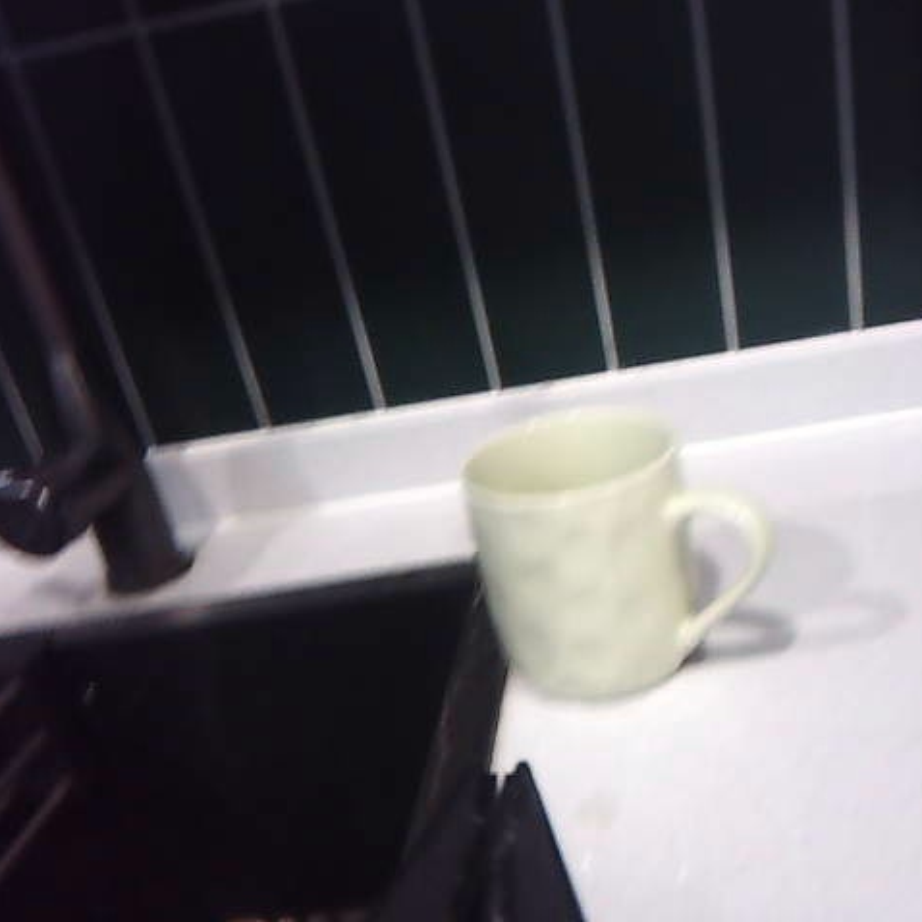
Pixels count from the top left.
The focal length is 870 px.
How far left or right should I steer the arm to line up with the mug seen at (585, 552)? Best guess: 0.003 m to the right.
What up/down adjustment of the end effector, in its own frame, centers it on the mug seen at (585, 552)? You'd move 0.113 m down.
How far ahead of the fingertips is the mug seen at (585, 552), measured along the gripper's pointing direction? Approximately 0.189 m.
